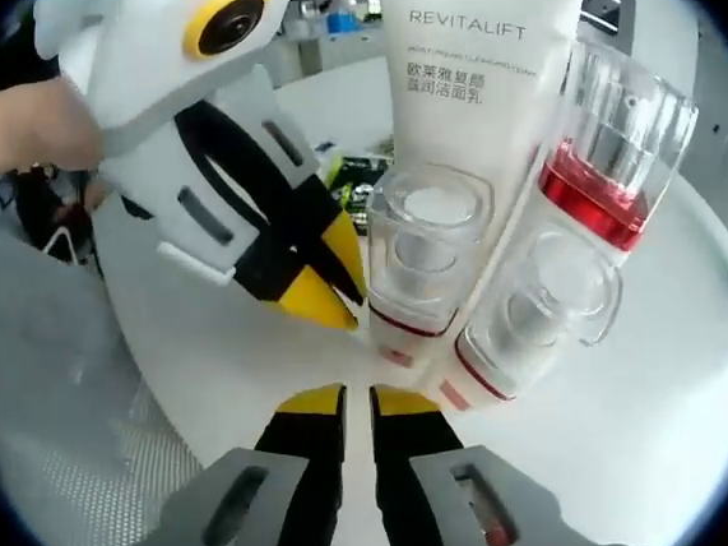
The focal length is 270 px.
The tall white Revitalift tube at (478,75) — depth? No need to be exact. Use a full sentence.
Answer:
The tall white Revitalift tube at (478,75) appears at a camera distance of 5 centimeters.
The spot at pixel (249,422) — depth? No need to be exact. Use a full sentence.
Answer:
The spot at pixel (249,422) appears at a camera distance of 14 centimeters.
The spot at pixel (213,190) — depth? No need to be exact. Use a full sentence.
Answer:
The spot at pixel (213,190) appears at a camera distance of 8 centimeters.
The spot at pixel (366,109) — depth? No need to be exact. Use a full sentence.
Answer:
The spot at pixel (366,109) appears at a camera distance of 40 centimeters.
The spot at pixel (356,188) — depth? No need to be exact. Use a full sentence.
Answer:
The spot at pixel (356,188) appears at a camera distance of 25 centimeters.
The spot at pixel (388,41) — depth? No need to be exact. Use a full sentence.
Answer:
The spot at pixel (388,41) appears at a camera distance of 6 centimeters.
